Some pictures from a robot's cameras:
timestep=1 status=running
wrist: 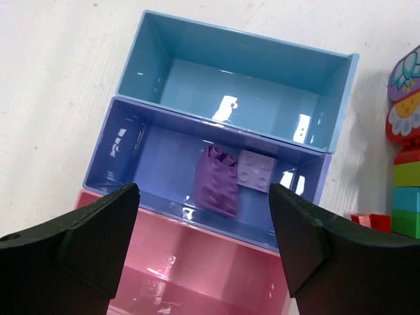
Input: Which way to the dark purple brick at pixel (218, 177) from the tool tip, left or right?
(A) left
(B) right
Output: (B)
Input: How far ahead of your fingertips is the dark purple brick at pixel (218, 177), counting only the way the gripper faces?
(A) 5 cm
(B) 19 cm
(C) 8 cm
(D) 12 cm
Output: (A)
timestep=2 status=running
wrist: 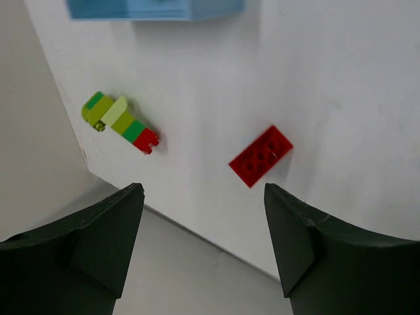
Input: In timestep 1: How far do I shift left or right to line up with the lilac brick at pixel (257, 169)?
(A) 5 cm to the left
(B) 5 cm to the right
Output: (B)
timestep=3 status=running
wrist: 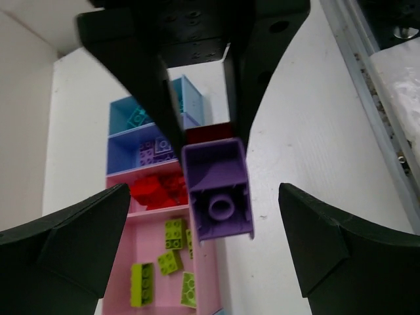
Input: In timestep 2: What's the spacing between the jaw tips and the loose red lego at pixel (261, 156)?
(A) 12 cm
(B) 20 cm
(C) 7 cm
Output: (A)
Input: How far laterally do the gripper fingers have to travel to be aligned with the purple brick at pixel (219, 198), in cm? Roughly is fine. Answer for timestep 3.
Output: 1 cm to the right
